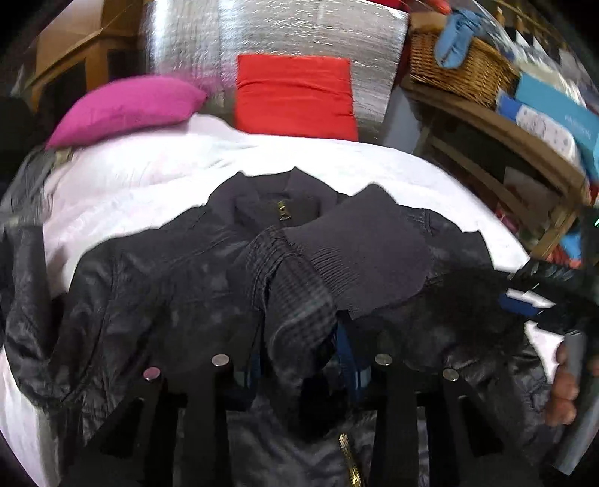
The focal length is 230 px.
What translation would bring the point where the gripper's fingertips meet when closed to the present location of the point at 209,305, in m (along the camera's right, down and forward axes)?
(-0.074, 0.006, 0.051)

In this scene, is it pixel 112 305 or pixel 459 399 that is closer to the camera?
pixel 459 399

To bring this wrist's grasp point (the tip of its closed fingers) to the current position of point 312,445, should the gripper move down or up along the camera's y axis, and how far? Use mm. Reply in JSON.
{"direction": "down", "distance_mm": 86}

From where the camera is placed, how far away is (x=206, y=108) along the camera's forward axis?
0.700m

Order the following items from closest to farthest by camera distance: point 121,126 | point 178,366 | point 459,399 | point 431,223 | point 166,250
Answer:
point 459,399 → point 178,366 → point 166,250 → point 431,223 → point 121,126

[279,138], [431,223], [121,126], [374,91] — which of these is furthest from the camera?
[374,91]

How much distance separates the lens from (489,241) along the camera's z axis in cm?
33.1

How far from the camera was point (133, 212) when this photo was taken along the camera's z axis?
28.9cm

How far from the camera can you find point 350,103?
0.650 m

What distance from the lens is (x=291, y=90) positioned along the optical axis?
595 millimetres

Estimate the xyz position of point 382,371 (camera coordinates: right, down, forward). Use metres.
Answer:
(0.030, 0.040, 0.070)

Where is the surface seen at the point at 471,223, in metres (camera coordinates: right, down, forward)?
(0.346, -0.066, 0.359)

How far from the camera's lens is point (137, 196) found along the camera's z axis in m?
0.326

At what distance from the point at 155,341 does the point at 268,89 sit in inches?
29.33

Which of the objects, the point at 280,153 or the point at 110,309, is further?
the point at 280,153

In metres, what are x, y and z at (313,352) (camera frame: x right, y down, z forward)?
(0.008, 0.049, 0.110)

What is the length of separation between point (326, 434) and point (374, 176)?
427 millimetres

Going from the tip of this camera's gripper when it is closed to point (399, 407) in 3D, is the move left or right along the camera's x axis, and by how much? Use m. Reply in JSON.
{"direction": "right", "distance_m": 0.030}

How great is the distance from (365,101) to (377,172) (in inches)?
22.37

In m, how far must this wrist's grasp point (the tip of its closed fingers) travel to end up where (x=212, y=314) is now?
0.084

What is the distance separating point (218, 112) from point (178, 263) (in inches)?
31.00

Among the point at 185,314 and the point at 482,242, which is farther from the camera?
the point at 482,242

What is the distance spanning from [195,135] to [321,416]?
1.677ft

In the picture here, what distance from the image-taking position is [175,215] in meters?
0.285

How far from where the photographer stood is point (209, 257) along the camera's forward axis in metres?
0.213

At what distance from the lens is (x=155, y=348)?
0.148 meters

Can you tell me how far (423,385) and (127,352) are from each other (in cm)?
20.0
